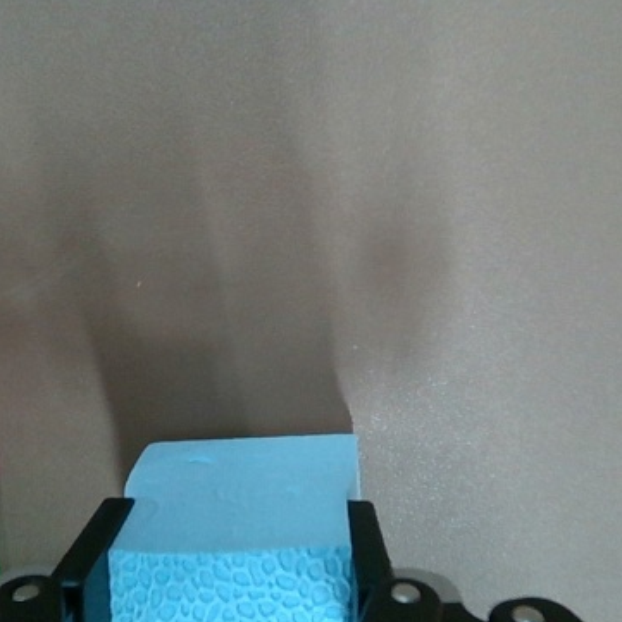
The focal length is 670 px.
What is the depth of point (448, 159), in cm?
16.9
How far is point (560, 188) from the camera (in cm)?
16.9
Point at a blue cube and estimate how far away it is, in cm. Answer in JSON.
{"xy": [231, 578], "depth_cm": 13.3}
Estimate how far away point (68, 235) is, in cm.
17.9
